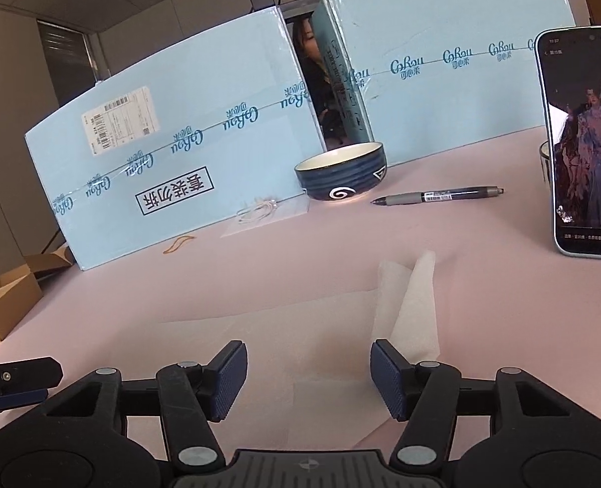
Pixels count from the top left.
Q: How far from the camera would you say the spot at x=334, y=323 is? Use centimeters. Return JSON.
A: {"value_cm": 22.1}
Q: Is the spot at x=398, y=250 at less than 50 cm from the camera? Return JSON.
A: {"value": true}
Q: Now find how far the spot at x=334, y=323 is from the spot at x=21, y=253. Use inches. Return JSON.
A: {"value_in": 96.1}
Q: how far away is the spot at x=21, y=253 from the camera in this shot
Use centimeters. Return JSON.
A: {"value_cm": 187.8}
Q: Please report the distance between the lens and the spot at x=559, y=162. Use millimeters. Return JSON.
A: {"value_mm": 189}
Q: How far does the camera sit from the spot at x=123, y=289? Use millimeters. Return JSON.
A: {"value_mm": 421}
